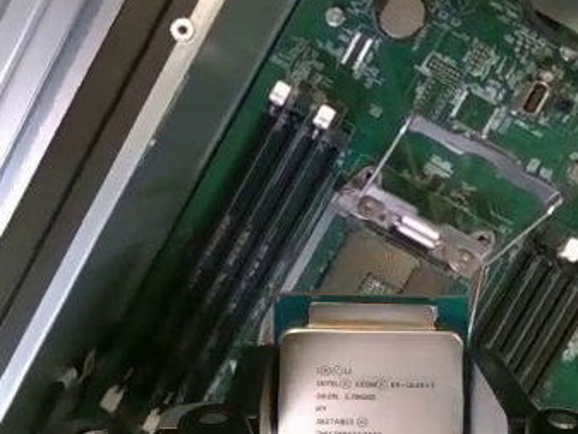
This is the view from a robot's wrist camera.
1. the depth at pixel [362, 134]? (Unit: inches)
approx. 11.3in
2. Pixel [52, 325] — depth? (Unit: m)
approx. 0.148m
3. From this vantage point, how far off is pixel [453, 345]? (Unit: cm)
approx. 14.0cm
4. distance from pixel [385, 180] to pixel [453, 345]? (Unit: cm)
approx. 15.4cm
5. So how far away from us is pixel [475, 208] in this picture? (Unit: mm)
approx. 287mm
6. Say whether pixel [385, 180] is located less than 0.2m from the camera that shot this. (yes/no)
no
